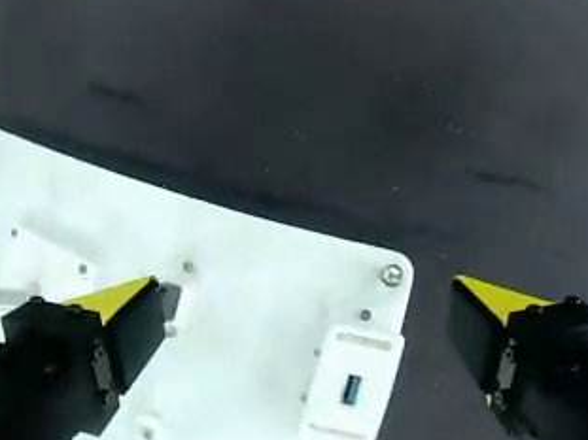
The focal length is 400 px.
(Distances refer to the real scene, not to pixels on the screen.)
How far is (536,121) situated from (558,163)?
2.6 cm

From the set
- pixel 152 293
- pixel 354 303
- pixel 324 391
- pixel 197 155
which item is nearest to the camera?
pixel 152 293

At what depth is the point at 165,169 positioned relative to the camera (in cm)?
19.1

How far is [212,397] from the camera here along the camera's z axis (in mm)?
165

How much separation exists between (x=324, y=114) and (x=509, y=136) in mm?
98

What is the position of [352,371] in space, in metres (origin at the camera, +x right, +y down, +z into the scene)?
(0.021, 0.058, 0.144)

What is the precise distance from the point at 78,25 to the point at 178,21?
0.242 feet

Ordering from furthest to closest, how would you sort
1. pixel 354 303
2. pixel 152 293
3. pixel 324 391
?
pixel 354 303 > pixel 324 391 > pixel 152 293

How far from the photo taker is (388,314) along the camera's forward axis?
6.48 inches

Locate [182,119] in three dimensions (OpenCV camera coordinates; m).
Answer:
(-0.057, -0.049, 0.194)

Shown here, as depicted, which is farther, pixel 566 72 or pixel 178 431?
pixel 566 72

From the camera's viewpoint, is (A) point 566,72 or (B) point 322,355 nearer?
(B) point 322,355

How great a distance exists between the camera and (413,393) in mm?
169

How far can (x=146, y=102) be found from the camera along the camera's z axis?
197mm

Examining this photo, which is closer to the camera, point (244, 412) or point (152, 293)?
point (152, 293)

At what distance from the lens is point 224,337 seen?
0.169 m

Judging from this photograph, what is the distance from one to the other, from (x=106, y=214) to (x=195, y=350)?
0.076m

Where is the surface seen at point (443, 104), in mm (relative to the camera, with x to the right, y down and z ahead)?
(76, -57, 187)

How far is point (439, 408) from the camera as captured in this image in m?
0.167

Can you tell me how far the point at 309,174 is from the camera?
0.611 ft

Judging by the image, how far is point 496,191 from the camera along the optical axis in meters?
0.180

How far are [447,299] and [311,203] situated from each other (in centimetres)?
7.8

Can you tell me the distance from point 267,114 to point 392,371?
0.131 m
